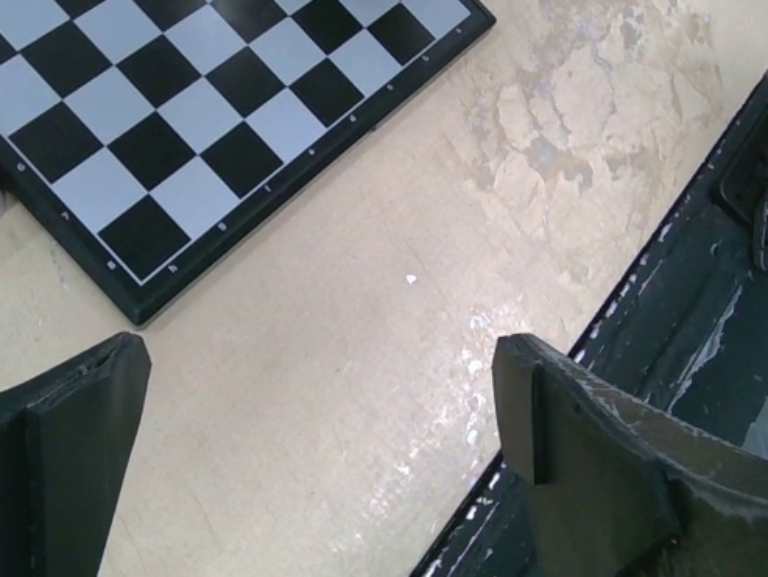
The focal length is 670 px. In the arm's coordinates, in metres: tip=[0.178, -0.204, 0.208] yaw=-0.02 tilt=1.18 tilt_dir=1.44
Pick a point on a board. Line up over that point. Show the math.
Board: at (162, 17)
Where the gripper would land: (243, 414)
Offset right in the image: about -0.057 m
Offset up in the image: about 0.201 m
Image right, in the arm's axes = (cos(yaw), sin(yaw)) = (cos(-0.02), sin(-0.02)) = (1.000, -0.020)
Image up, in the arm's axes = (-sin(yaw), cos(yaw)) = (0.020, 1.000)
Move = offset right * image right + offset up * image up = -0.057 * (1.000, -0.020) + 0.201 * (0.020, 1.000) = (-0.053, 0.202) m
Target = tip + move = (0.178, -0.204) + (-0.053, 0.202) = (0.125, -0.002) m
Distance to move = sqrt((-0.053)^2 + 0.202^2) = 0.209 m
Already lined up (within 0.02 m)? 0.209 >= 0.02, so no
